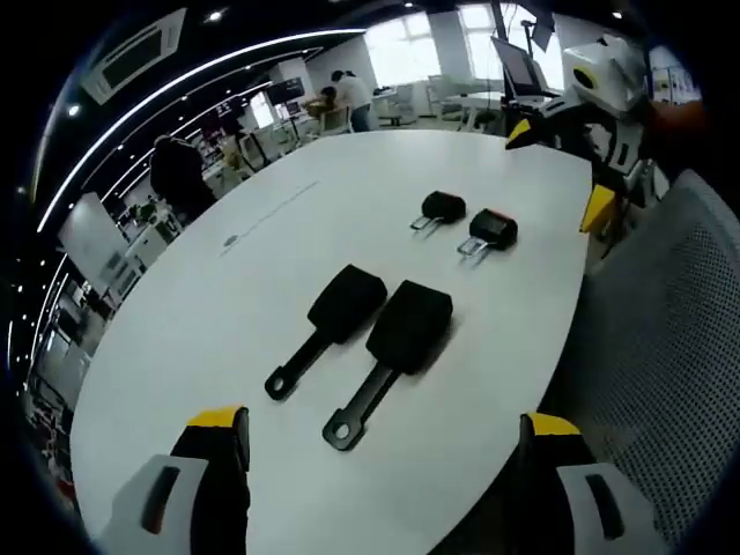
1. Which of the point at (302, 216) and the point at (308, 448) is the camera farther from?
the point at (302, 216)
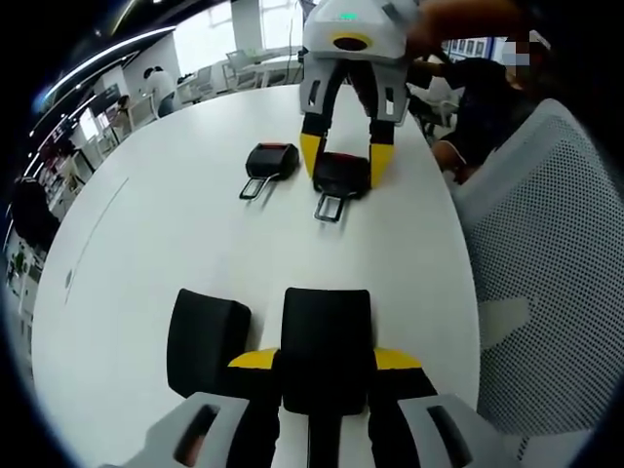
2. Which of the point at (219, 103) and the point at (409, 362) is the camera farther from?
the point at (219, 103)
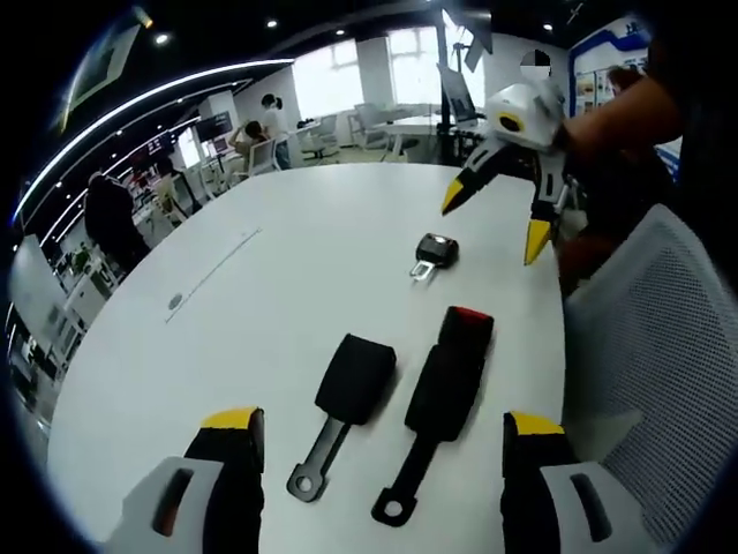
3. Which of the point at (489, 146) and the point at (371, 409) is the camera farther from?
the point at (489, 146)
